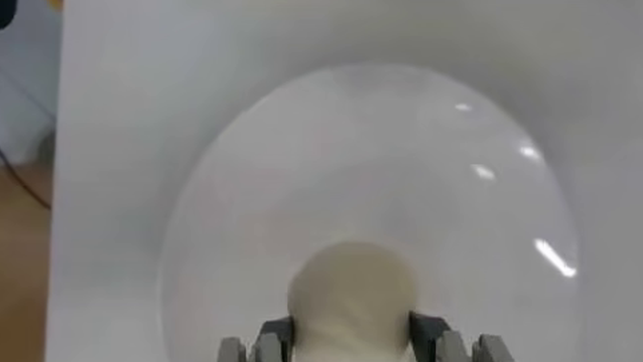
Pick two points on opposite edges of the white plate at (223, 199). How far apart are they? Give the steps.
Real size ≈ 30.6 cm
Edge pixels: (170, 221), (577, 263)
Size in the image = √((577 − 170)² + (263 − 221)²) = 409 px
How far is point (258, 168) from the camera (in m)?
0.298
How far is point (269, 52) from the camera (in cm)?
31.3
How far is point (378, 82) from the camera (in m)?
0.305
